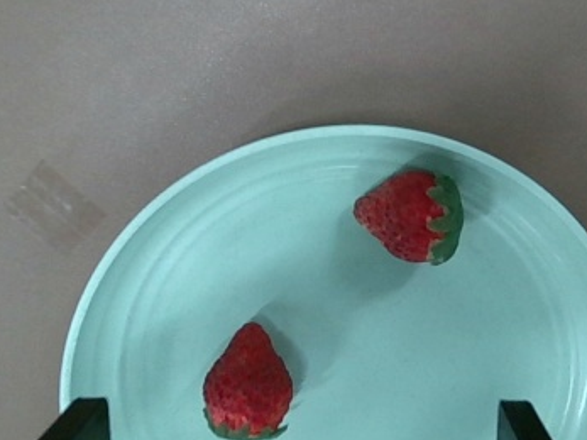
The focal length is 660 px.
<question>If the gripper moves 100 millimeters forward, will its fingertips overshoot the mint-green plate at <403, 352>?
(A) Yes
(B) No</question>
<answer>A</answer>
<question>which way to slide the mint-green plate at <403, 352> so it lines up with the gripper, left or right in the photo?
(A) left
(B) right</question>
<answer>A</answer>
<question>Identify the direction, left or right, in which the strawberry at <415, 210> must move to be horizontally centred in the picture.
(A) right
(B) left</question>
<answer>B</answer>
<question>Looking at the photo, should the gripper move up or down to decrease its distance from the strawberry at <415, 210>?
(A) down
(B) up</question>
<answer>B</answer>
